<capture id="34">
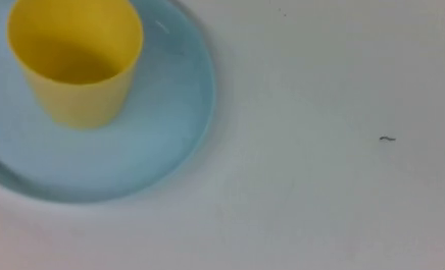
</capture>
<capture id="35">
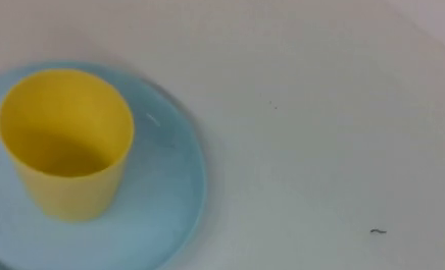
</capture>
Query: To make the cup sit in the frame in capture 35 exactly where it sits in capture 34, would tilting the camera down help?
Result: yes
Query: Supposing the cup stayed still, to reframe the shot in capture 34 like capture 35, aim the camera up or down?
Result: up
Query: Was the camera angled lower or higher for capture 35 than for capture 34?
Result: higher
